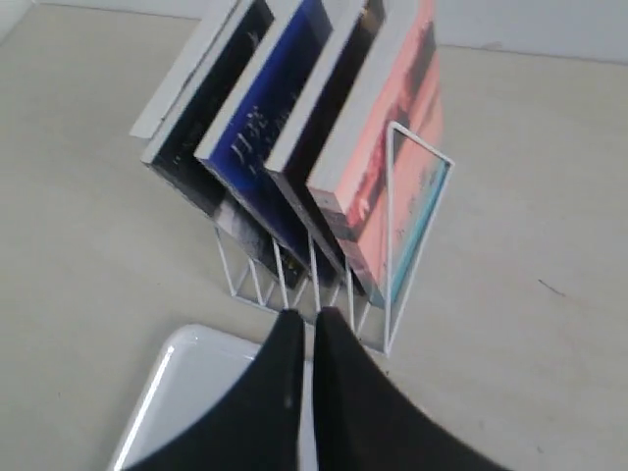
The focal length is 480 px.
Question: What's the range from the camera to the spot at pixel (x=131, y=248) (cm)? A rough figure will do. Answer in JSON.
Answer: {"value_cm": 55}

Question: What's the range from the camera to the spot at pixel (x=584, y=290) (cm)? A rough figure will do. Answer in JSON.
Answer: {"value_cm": 38}

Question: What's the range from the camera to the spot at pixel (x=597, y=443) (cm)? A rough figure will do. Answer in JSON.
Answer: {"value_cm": 33}

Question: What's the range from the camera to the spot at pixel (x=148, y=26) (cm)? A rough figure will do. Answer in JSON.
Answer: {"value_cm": 74}

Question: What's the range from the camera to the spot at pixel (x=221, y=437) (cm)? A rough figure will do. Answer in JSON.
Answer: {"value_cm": 7}

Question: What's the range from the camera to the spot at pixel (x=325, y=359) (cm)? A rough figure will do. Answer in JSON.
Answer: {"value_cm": 9}

